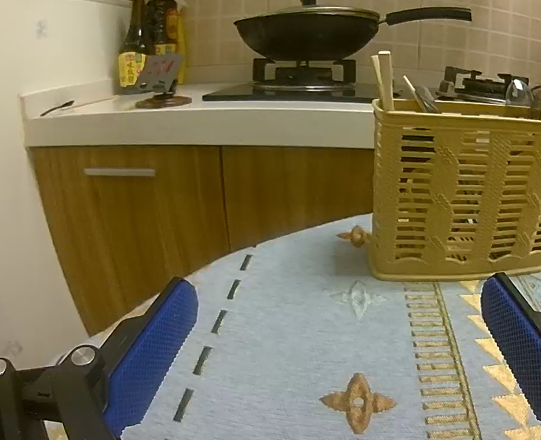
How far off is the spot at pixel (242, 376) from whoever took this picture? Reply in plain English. That's 220 mm.
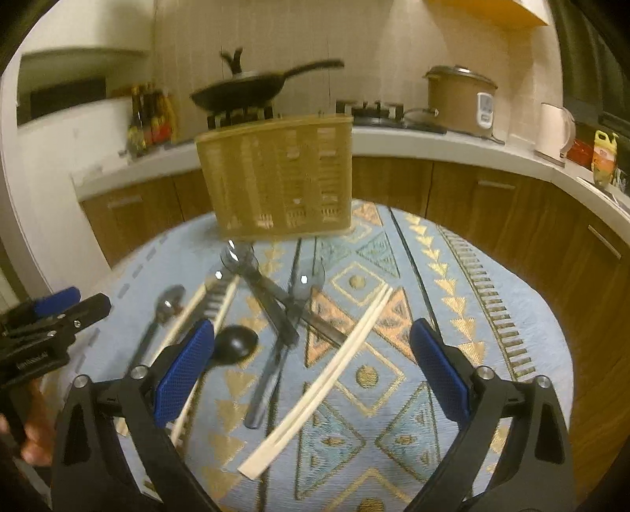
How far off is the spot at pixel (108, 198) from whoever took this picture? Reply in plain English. That's 480 mm.
